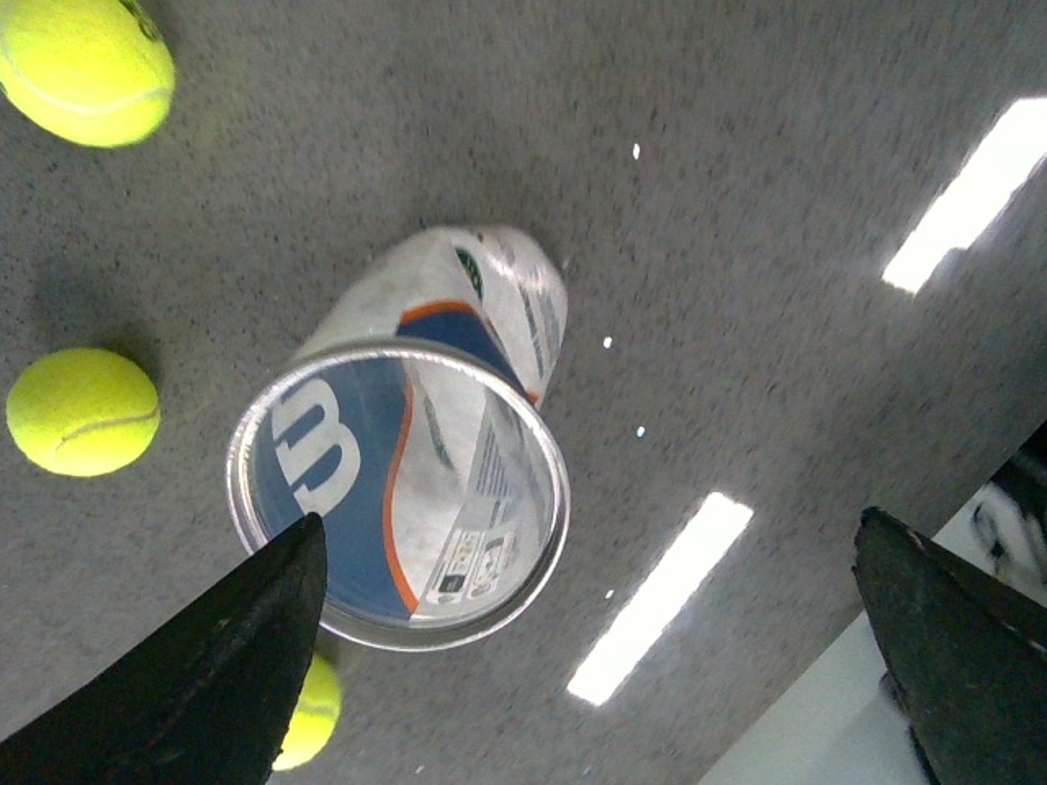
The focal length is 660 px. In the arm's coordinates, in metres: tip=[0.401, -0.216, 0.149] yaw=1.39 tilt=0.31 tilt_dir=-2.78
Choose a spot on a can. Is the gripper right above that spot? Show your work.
Can: at (401, 473)
Going straight down, the gripper lands at: (613, 323)
Offset right in the image ≈ -0.048 m
Offset up in the image ≈ -0.014 m
Image right, in the arm's axes = (cos(yaw), sin(yaw)) = (cos(1.39), sin(1.39)) = (0.180, 0.984)
Image up, in the arm's axes = (-sin(yaw), cos(yaw)) = (-0.984, 0.180)
Move = offset right × image right + offset up × image up = -0.048 × (0.180, 0.984) + (-0.014) × (-0.984, 0.180) = (0.005, -0.050) m
Goal = tip + move = (0.401, -0.216) + (0.005, -0.050) = (0.406, -0.266) m
Distance to move = √(0.005² + (-0.050)²) = 0.050 m
Lined up (within 0.02 m)? 0.050 ≥ 0.02, so no
